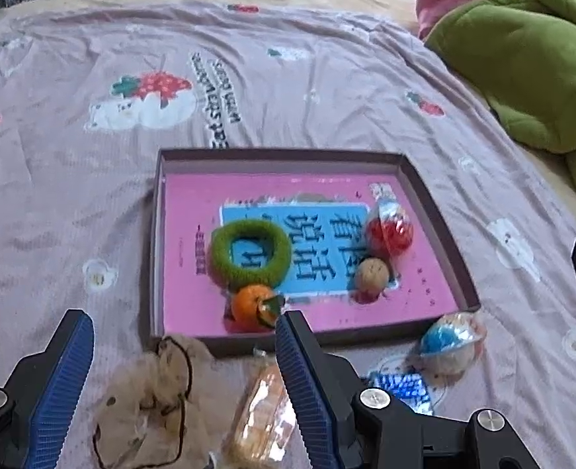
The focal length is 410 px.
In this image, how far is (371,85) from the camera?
2.136 feet

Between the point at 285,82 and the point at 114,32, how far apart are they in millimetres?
354

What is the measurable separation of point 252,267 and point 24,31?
0.709 m

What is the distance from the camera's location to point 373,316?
0.364 metres

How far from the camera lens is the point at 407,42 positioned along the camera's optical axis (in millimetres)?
800

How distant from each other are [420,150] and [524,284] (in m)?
0.242

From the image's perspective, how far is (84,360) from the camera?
3.88 inches

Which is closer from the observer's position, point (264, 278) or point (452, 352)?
point (452, 352)

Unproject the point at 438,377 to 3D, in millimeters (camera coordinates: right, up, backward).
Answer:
(137, -122, -327)

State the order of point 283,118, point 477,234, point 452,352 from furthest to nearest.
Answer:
point 283,118 → point 477,234 → point 452,352

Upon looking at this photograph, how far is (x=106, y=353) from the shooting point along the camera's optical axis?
0.933ft

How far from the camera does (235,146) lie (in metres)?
0.490

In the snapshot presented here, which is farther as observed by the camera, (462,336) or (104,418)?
(462,336)

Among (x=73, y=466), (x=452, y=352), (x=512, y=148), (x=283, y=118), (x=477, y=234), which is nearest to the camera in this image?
(x=73, y=466)

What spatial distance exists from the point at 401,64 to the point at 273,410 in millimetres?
694

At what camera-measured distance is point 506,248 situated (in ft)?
1.497

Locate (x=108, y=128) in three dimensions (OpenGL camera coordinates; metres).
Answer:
(-0.222, 0.135, -0.465)

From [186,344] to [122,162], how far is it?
0.267 m

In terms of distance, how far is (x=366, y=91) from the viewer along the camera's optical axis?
2.085 feet

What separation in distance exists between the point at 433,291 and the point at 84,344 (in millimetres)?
358

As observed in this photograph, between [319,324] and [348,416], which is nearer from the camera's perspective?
[348,416]

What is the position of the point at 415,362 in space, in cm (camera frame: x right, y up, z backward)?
(11.6, -11.0, -33.6)

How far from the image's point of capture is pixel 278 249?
0.368 metres
